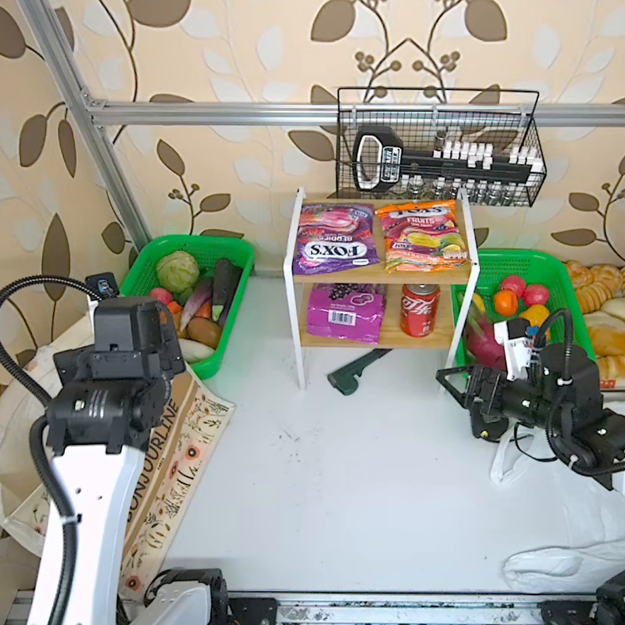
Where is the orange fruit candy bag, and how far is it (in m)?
(417, 241), 0.770 m
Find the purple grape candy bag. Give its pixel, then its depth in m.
(348, 311), 0.855 m
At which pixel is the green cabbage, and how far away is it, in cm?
(178, 271), 112.2 cm
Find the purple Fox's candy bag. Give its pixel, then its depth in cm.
(324, 242), 77.8 cm
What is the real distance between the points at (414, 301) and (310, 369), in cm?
33.1
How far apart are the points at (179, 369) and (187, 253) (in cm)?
57.0
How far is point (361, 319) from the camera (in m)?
0.86
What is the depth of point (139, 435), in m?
0.46
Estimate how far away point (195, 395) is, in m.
0.93
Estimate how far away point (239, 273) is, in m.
1.11
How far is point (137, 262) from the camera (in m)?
1.13
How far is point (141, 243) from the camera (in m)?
1.16
